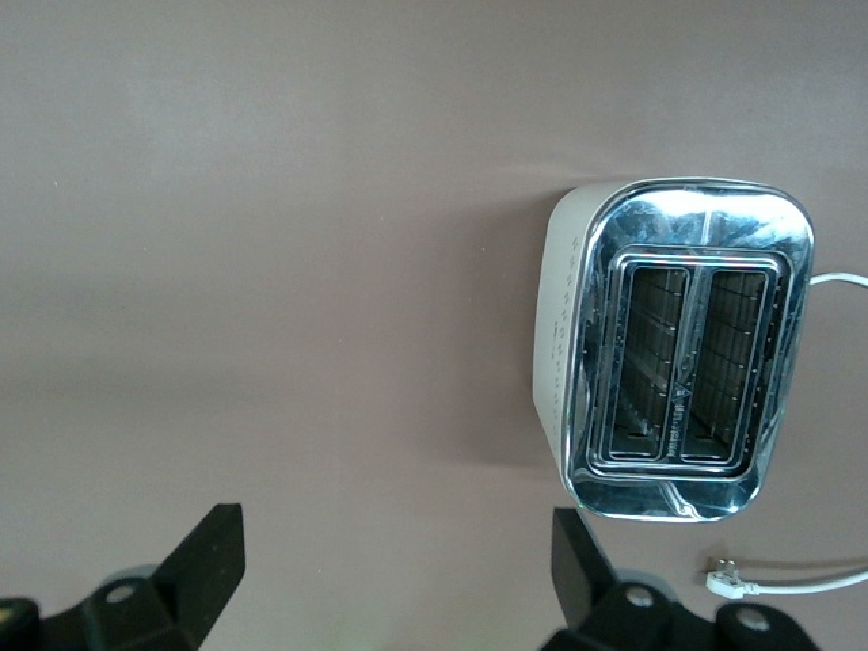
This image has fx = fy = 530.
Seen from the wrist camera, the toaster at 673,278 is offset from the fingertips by 17.5 cm to the right.
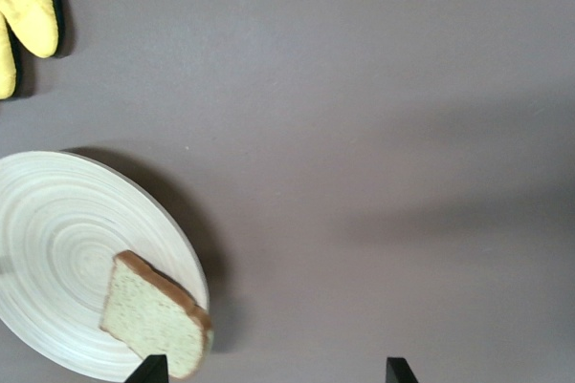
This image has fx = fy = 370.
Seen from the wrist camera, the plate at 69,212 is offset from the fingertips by 24.9 cm to the left.
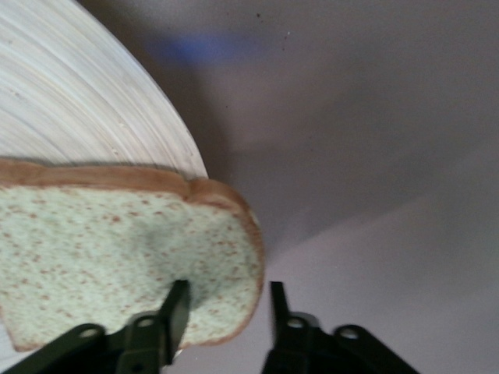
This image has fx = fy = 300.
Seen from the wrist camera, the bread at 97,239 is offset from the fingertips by 6.0 cm to the left.
